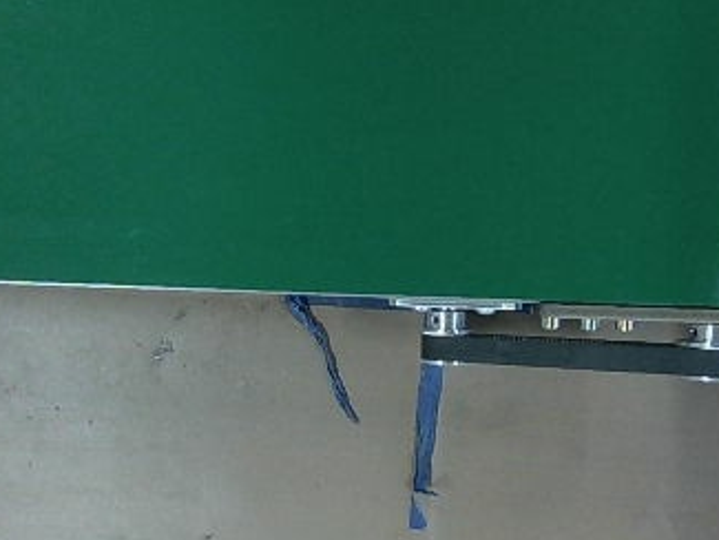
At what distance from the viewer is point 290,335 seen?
0.453 meters

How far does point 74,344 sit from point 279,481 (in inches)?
4.25

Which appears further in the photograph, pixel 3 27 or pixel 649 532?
pixel 649 532

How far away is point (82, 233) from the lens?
1.258ft

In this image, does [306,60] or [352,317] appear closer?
[306,60]

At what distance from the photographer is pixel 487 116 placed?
38.3 cm

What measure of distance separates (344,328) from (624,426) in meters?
0.132

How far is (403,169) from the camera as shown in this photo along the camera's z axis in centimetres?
38.3

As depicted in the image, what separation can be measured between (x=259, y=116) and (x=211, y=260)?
5.6 centimetres

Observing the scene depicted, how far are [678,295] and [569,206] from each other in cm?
5.2

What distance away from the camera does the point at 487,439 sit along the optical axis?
45.2cm

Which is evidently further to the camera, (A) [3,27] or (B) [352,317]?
(B) [352,317]

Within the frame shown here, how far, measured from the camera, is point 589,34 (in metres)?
0.383

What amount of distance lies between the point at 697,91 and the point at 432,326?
0.135 meters

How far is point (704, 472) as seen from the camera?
45.1 centimetres

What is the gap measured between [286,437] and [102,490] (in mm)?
84

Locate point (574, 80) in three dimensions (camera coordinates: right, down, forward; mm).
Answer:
(80, -70, 383)

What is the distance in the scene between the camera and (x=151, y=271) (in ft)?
1.255

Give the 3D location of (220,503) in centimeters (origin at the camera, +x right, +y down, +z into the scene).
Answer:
(-6.1, 10.3, 45.3)

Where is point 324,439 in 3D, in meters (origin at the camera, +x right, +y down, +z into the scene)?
(-0.016, 0.075, 0.453)

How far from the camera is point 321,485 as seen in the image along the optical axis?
0.453 m
